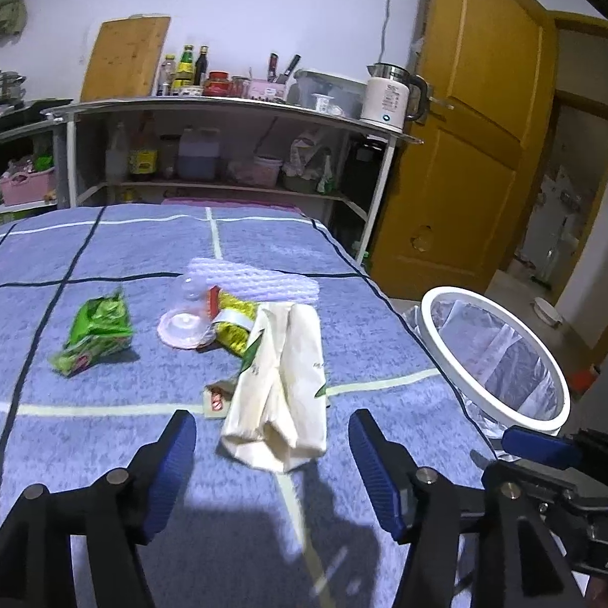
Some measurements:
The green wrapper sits 168 mm from the camera.
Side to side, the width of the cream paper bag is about 43 mm.
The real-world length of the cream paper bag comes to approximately 96 mm.
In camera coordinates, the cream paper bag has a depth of 142 mm.
